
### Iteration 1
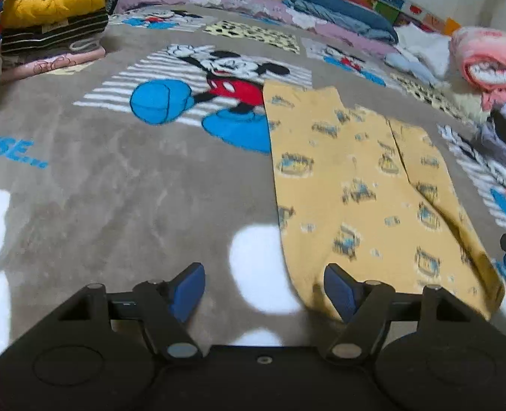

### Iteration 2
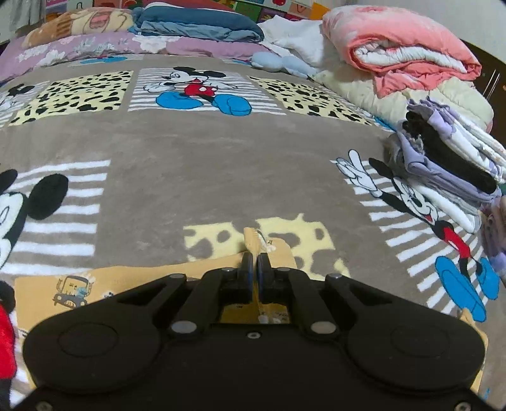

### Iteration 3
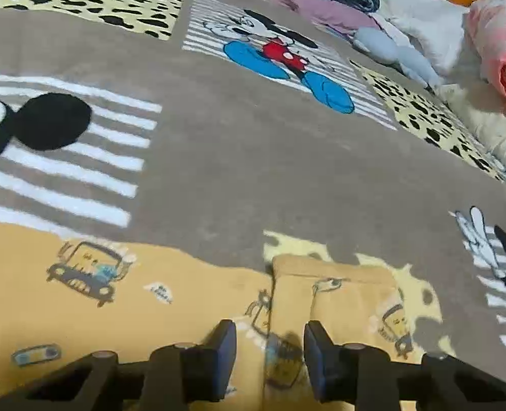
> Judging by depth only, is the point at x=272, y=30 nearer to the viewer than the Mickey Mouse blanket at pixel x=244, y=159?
no
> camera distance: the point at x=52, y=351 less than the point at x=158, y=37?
yes
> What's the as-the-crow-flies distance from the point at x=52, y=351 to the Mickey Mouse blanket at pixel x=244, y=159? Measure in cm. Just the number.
19.1
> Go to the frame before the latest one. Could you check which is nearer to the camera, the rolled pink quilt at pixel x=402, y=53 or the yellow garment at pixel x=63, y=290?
yellow garment
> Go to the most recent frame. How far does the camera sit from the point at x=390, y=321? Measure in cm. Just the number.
19.7
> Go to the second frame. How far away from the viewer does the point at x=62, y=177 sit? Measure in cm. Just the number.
19.4
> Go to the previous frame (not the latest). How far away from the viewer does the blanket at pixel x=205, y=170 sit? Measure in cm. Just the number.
25.9
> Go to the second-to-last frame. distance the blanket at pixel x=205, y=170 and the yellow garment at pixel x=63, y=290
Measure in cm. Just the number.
19.1
